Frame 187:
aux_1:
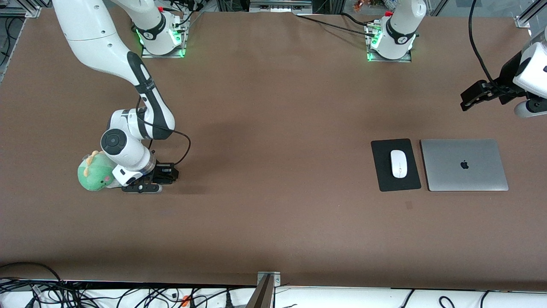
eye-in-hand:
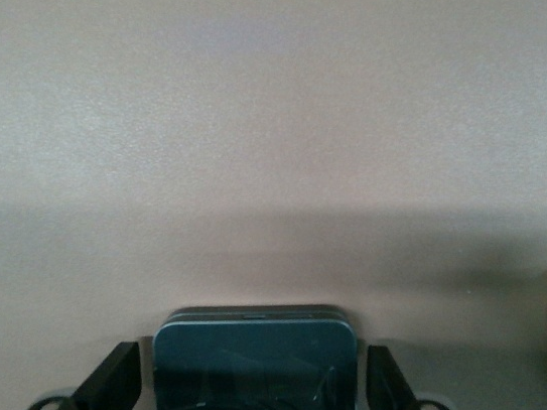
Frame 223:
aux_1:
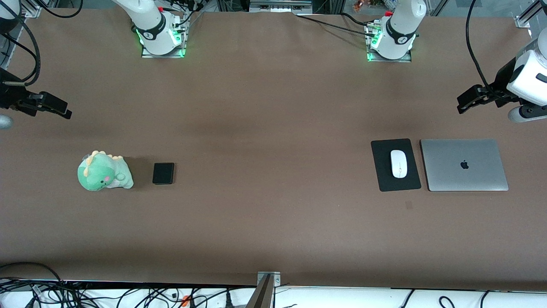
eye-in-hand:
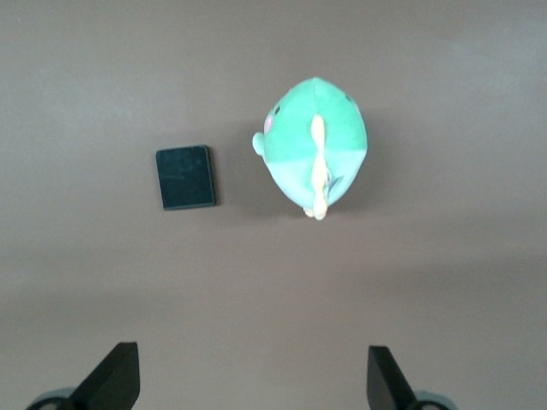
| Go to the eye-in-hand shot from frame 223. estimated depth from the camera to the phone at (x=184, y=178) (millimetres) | 543 |
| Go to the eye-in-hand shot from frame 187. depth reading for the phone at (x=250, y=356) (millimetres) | 140 |
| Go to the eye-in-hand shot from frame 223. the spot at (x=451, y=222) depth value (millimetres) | 538 |
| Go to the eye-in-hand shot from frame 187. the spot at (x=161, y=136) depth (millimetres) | 149 |
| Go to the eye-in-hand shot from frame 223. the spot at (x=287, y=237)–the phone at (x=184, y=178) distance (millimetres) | 165 |
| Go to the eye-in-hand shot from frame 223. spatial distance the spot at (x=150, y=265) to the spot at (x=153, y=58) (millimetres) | 288 |
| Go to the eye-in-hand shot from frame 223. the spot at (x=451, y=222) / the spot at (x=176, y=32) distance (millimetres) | 453 |
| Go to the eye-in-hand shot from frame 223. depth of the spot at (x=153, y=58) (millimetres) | 528 |
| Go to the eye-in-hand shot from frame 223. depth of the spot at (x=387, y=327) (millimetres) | 566 |
